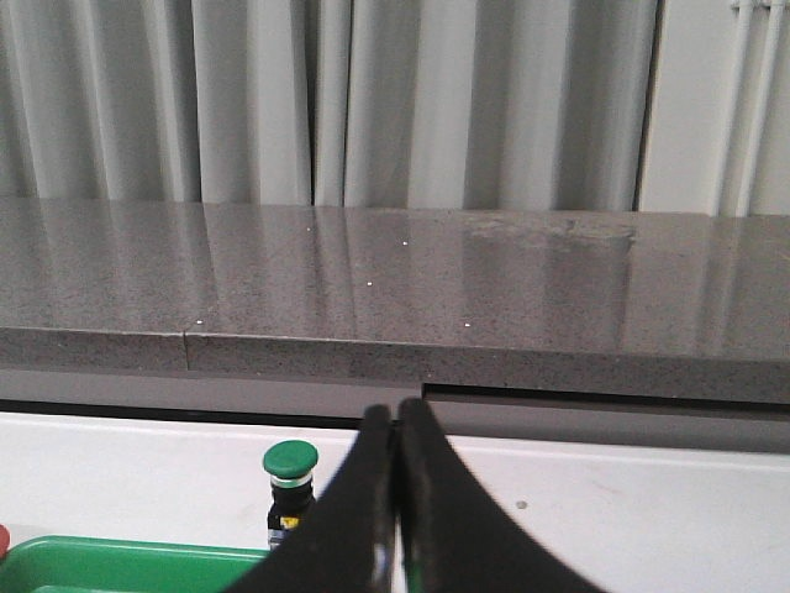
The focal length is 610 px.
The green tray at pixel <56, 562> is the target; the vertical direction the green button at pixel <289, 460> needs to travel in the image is down.
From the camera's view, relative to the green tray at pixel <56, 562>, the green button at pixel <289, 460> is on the right.
